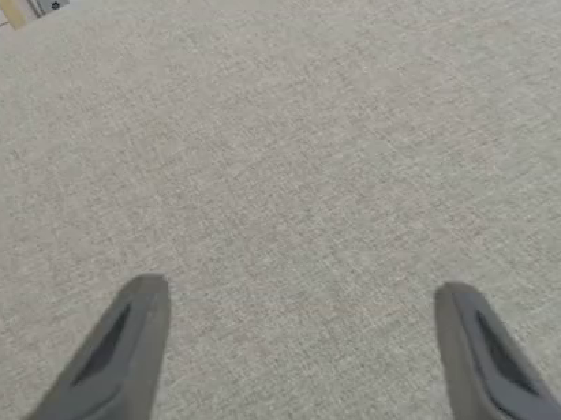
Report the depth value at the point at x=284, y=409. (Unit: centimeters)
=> 17.2 cm.
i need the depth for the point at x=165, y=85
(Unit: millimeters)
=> 290 mm.
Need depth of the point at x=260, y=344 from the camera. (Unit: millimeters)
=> 188 mm.
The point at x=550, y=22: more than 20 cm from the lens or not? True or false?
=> True.
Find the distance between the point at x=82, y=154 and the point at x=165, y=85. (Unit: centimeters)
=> 4.8 cm.
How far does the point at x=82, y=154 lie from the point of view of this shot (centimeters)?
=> 26.8 cm.
